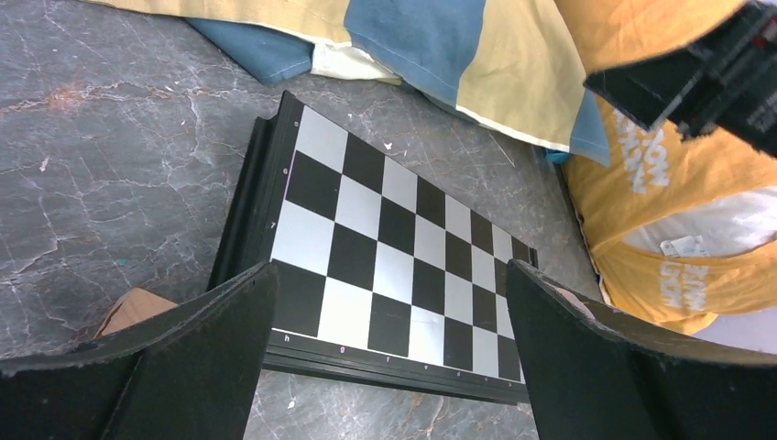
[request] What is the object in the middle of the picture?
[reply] It is a flat board with a checkered pattern and a dark frame.
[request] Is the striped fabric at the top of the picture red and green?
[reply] No, it's blue and pale yellow.
[request] What distance is the point near (x=354, y=62) from the robot's fingertips?
[reply] ~236 millimetres
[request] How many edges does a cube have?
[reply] 12 edges
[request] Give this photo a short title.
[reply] Gripper above a checkerboard on a grey floor
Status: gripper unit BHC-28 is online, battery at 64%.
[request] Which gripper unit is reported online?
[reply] BHC-28
